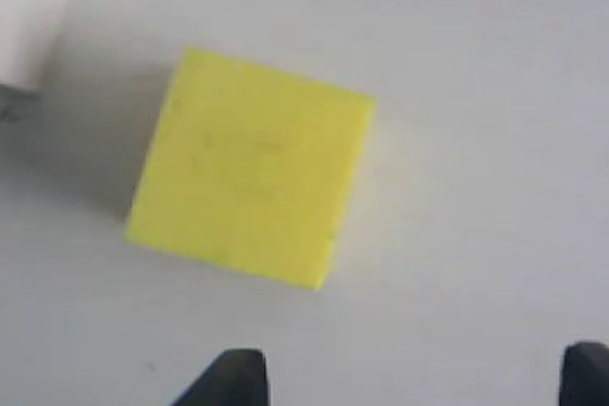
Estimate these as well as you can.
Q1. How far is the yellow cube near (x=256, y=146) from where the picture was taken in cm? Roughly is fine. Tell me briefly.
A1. About 25 centimeters.

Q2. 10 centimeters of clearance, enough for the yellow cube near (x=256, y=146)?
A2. Yes.

